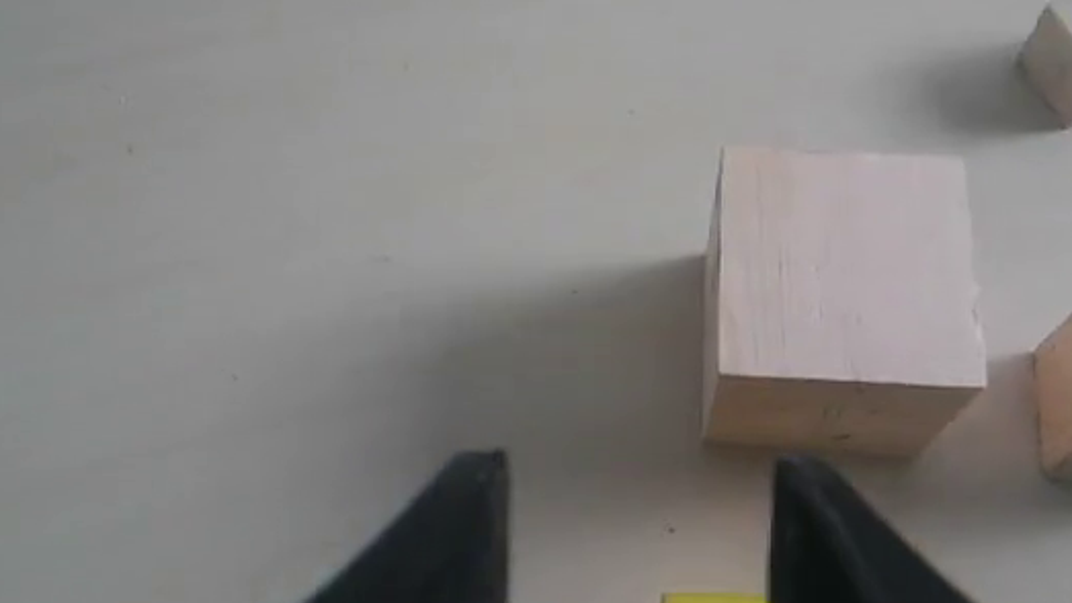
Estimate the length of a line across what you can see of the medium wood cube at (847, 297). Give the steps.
Physical size: about 10.1 cm
Opposite edges: (840, 447), (854, 154)
Size in pixels = sqrt((854 - 840)^2 + (447 - 154)^2) = 293 px
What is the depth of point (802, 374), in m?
0.294
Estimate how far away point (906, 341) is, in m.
0.299
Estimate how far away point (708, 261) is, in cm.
37.2
